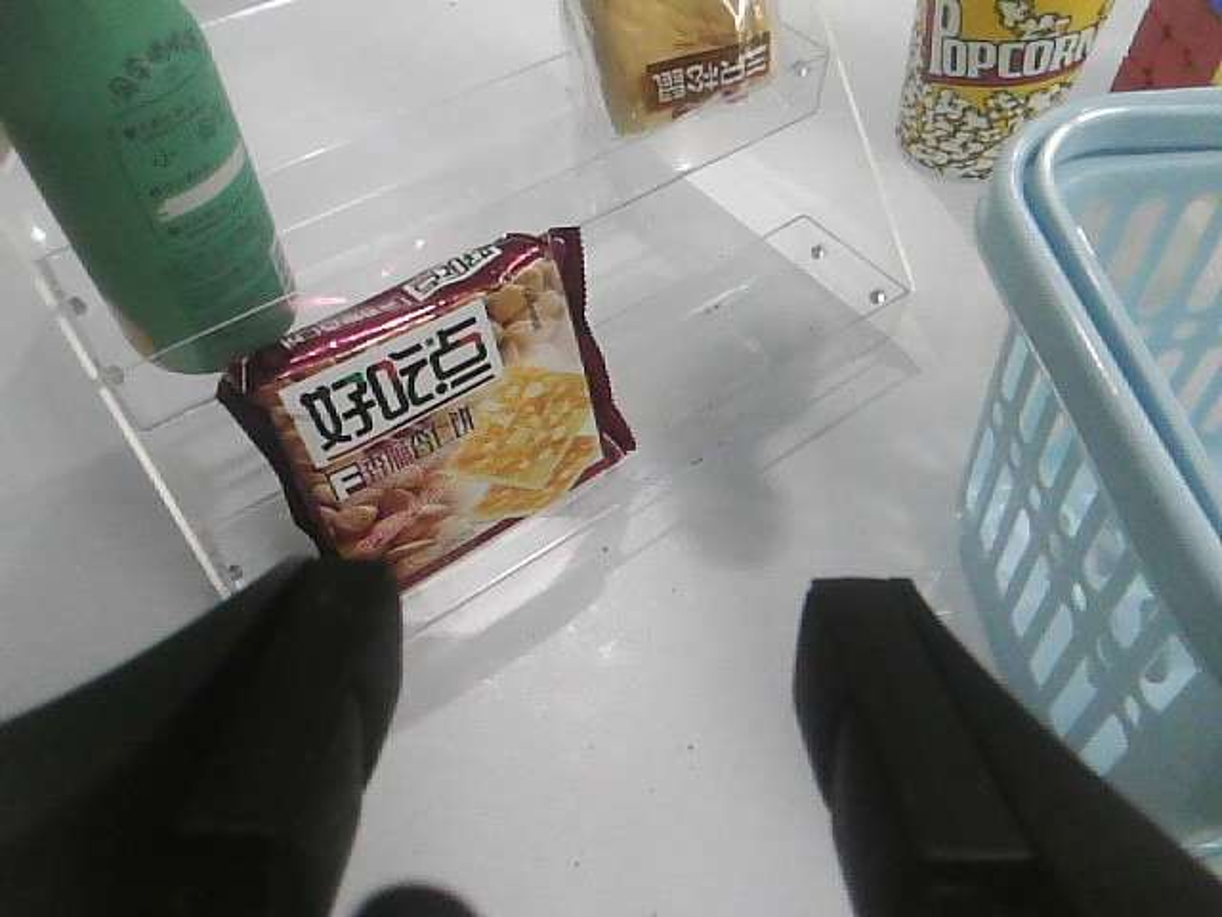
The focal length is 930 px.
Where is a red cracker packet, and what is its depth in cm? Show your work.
Location: (436, 423)
Opposite edges: (287, 494), (590, 332)
Apparent span = sqrt((590 - 287)^2 + (494 - 332)^2) = 344 px
Physical span ≈ 13.5 cm
Distance from the camera = focal length * physical span / apparent span = 930 * 13.5 / 344 = 36.5 cm
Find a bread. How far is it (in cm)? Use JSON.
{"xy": [678, 54], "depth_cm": 40.3}
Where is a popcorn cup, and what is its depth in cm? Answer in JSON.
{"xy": [997, 79], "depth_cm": 52.3}
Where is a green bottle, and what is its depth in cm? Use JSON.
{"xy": [144, 172], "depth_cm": 28.8}
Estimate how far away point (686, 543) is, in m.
0.425
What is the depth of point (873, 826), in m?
0.084
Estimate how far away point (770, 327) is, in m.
0.510
